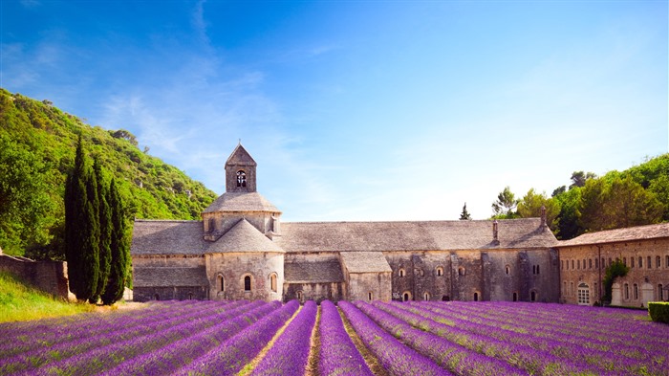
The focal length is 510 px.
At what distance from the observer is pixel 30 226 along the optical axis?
32875 millimetres

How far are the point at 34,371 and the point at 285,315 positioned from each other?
1840cm

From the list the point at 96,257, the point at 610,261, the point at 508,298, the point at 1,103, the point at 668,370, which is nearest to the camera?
the point at 668,370

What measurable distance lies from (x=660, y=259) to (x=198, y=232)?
3586 centimetres

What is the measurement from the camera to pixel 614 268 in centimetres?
3766

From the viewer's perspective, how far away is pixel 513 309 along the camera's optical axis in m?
33.7

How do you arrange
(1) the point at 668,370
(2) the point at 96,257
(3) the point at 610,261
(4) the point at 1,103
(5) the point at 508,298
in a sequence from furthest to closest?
(4) the point at 1,103 > (5) the point at 508,298 > (3) the point at 610,261 > (2) the point at 96,257 > (1) the point at 668,370

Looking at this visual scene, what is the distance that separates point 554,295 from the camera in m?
48.4

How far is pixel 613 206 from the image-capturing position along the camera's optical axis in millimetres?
56125

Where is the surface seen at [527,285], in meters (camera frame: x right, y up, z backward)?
(18.21, -9.22, -48.31)

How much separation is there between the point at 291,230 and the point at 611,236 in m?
27.2

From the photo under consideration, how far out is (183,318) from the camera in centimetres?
2416

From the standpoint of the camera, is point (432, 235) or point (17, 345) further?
point (432, 235)

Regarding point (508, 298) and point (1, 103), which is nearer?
point (508, 298)

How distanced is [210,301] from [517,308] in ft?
71.6

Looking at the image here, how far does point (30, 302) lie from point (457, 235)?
36.9m

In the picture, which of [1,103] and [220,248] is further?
[1,103]

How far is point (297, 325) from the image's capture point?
22.5 m

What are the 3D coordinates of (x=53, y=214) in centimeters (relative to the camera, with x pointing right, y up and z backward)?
(-2778, -265, -5059)

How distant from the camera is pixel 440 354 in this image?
1519 centimetres

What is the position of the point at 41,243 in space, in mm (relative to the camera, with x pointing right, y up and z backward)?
(-25322, -4792, -44156)

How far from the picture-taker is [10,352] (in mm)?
13703

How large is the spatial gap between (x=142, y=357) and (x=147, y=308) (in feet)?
60.5
